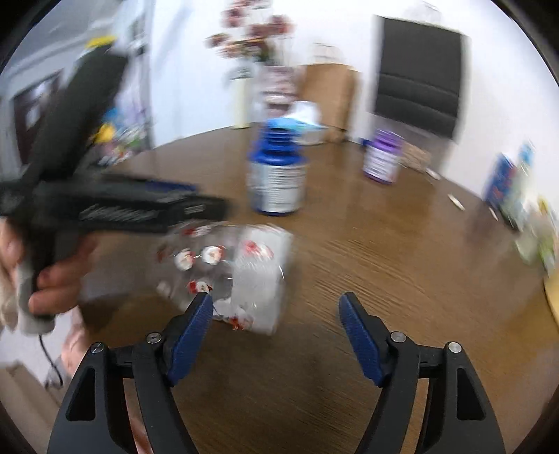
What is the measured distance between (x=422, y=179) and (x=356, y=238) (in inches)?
14.59

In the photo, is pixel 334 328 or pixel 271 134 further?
pixel 271 134

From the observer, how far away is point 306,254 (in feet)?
0.693

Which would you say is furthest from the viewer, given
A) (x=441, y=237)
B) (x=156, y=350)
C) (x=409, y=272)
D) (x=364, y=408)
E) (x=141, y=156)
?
(x=141, y=156)

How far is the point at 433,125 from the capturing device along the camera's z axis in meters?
0.368

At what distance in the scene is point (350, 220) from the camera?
264mm

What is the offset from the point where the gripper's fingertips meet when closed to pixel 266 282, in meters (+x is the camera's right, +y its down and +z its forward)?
(-0.007, -0.007, 0.007)

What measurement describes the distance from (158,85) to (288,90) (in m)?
1.213

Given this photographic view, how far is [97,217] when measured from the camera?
2.81 inches

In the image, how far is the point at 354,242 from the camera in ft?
0.749

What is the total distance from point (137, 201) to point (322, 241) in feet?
0.604

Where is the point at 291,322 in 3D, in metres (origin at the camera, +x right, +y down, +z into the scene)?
(0.011, 0.064, 0.152)

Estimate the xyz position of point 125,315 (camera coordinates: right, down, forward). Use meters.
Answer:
(-0.127, 0.066, 0.140)

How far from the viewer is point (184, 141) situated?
1.820ft

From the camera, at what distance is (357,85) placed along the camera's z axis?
515 millimetres

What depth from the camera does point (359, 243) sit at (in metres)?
0.228

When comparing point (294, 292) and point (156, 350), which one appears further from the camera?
point (294, 292)

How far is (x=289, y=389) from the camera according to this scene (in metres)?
0.111

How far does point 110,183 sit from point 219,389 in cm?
13.5

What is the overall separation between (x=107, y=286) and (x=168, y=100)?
1.514m

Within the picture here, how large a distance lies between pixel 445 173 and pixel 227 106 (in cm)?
98.2

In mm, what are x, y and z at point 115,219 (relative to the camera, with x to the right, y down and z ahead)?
(-74, -8, 78)

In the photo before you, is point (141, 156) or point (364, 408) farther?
point (141, 156)

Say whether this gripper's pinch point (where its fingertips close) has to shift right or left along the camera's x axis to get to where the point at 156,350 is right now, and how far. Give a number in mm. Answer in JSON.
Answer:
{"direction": "left", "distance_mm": 45}

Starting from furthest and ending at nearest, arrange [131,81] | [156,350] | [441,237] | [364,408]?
1. [131,81]
2. [441,237]
3. [364,408]
4. [156,350]

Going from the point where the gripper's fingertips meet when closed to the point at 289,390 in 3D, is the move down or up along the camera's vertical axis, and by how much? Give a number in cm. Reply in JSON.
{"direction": "down", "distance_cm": 6.1}

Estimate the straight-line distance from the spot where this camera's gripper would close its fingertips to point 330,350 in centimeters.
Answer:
5.8
